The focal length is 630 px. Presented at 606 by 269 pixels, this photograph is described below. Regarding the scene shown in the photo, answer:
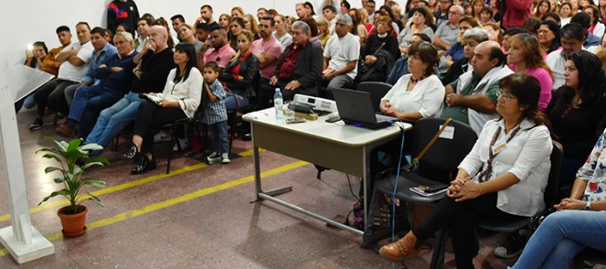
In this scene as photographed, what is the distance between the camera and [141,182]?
5231mm

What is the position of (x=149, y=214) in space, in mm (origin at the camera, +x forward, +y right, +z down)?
(4494, -1096, 570)

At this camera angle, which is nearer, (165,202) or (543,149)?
(543,149)

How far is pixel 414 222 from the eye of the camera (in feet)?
12.4

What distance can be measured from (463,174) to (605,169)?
2.27 feet

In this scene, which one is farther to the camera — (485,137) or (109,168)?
(109,168)

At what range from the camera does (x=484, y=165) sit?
340 cm

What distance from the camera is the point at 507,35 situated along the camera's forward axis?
17.4 ft

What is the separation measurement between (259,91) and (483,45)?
2788 mm

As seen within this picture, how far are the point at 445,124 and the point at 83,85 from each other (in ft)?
14.7

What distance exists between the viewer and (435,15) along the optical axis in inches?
421

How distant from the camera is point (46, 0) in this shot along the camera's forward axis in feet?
28.2

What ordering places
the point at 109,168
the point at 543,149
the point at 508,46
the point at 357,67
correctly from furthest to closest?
the point at 357,67 > the point at 109,168 > the point at 508,46 > the point at 543,149

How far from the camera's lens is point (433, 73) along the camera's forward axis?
440 centimetres

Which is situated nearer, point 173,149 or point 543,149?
point 543,149

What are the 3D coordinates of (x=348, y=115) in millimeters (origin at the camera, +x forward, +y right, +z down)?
(4089, 296, -122)

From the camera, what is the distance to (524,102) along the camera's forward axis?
3.25m

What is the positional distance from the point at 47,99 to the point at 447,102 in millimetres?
4872

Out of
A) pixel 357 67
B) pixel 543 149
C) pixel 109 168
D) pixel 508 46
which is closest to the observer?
pixel 543 149

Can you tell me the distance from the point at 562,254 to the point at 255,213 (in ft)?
7.24

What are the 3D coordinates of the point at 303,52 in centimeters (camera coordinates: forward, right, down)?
(639, 0, -83)

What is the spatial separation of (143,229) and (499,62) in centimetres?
261

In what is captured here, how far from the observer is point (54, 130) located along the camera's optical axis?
23.6ft
